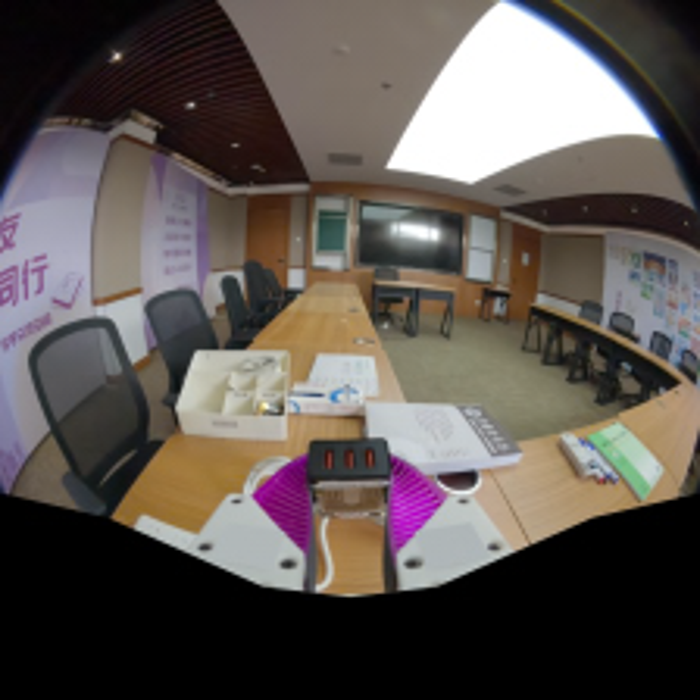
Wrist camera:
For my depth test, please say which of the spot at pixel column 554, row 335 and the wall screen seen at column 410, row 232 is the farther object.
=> the wall screen seen at column 410, row 232
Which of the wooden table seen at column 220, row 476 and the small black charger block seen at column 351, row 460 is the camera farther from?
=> the wooden table
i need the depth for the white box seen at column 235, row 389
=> 0.49 metres
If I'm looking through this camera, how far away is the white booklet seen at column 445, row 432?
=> 0.47 metres
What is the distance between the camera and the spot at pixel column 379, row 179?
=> 4.40 metres
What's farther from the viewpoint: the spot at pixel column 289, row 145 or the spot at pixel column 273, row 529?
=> the spot at pixel column 289, row 145
